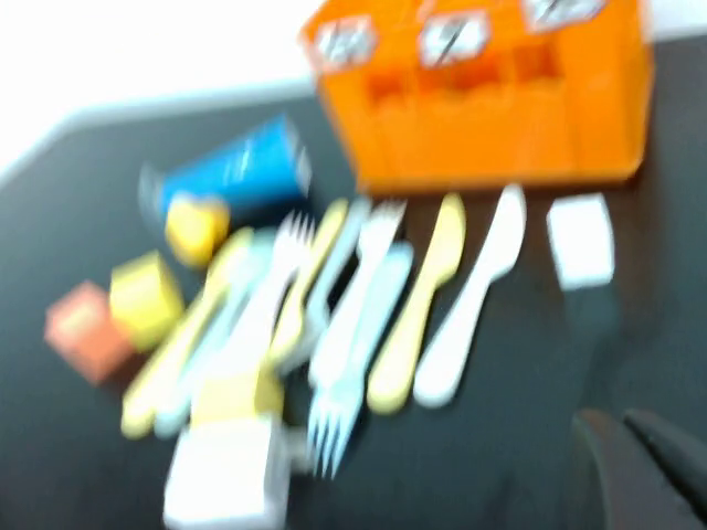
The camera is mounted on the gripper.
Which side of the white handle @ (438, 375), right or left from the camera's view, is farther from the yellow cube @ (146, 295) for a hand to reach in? Right.
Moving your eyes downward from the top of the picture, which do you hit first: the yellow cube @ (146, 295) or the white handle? The yellow cube.
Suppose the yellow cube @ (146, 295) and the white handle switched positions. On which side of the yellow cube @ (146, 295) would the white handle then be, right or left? Left.
